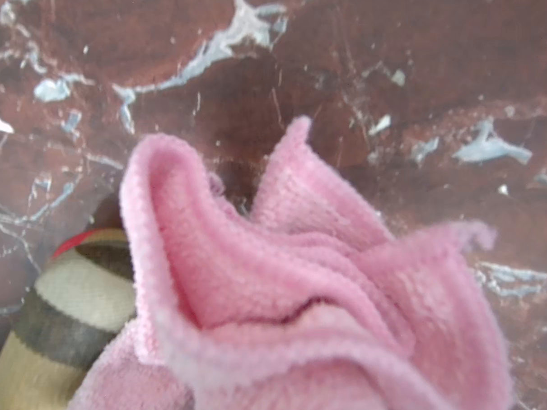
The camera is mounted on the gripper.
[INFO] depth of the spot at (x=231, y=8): 9.5 centimeters
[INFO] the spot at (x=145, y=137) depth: 10.9 centimeters
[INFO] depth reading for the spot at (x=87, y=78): 10.2 centimeters
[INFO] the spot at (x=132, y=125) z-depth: 10.8 centimeters
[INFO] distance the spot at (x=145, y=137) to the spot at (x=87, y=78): 2.7 centimeters
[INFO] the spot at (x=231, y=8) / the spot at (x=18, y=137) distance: 9.2 centimeters
